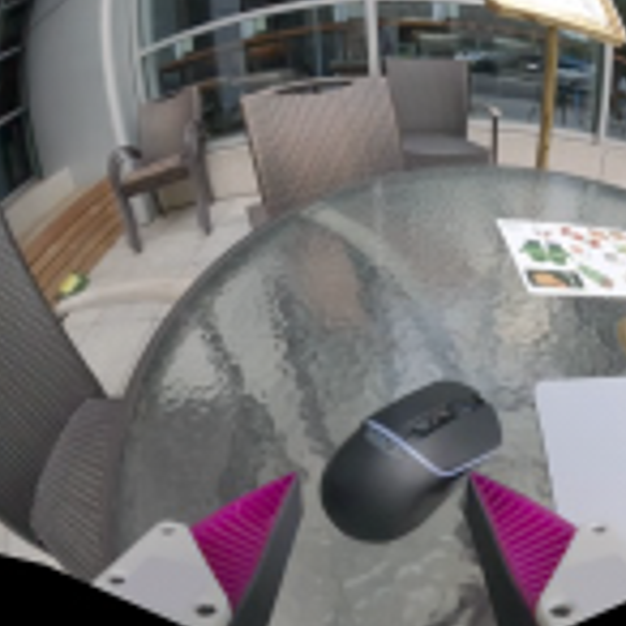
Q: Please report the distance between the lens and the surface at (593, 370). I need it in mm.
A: 225 millimetres
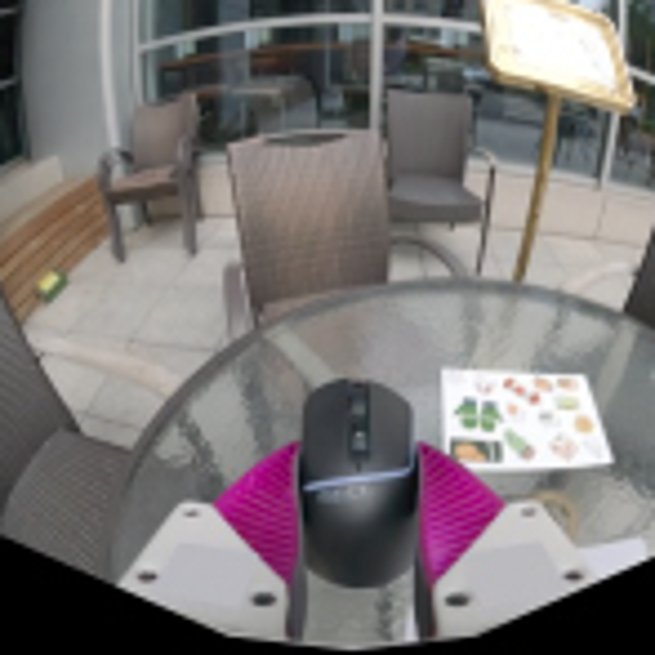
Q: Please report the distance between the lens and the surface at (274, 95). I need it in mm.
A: 2462 millimetres
